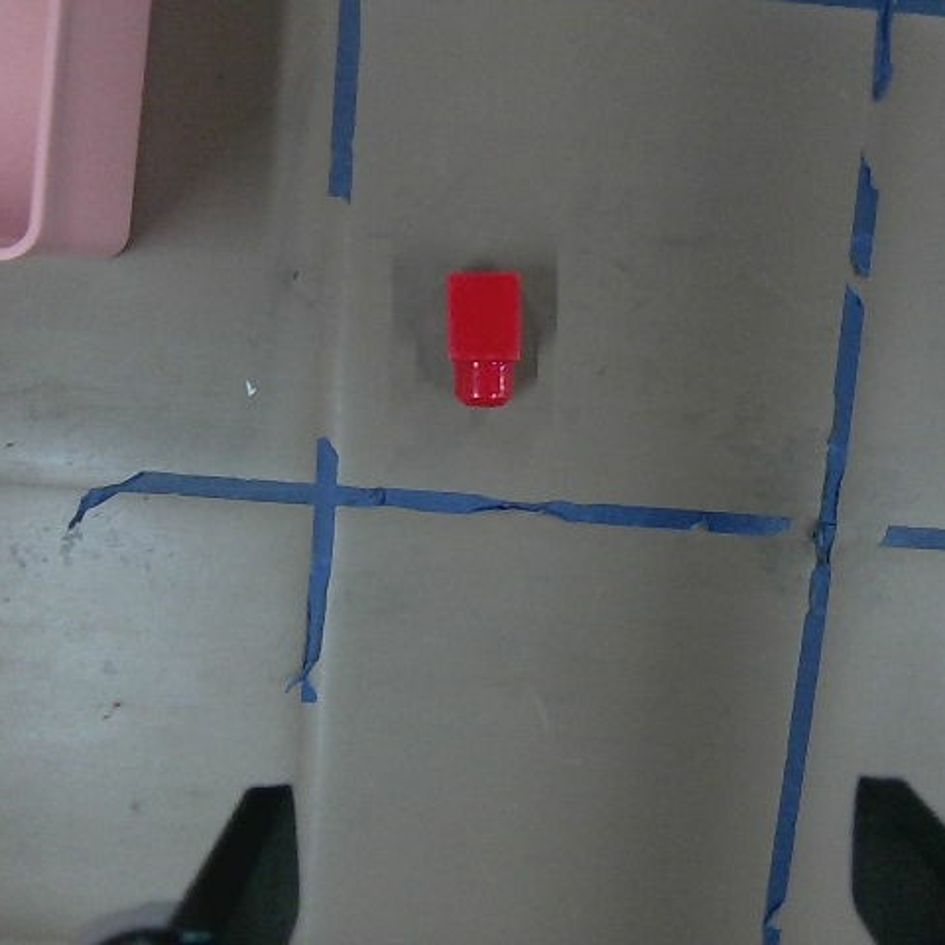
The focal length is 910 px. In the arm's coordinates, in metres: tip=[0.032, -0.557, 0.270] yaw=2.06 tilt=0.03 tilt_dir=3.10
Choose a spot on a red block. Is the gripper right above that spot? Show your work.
Red block: pixel (487, 314)
Spot straight below the gripper: (521, 554)
Offset right in the picture ≈ -0.013 m
Offset up in the picture ≈ 0.111 m
Picture right, in the arm's axes = (cos(yaw), sin(yaw)) = (cos(2.06), sin(2.06)) = (-0.470, 0.883)
Picture up, in the arm's axes = (-sin(yaw), cos(yaw)) = (-0.883, -0.470)
Move = offset right · picture right + offset up · picture up = -0.013 · (-0.470, 0.883) + 0.111 · (-0.883, -0.470) = (-0.092, -0.064) m
New position = tip + move = (0.032, -0.557) + (-0.092, -0.064) = (-0.060, -0.621) m
Distance to move = √((-0.092)² + (-0.064)²) = 0.112 m
Lined up (within 0.02 m)? 0.112 ≥ 0.02, so no
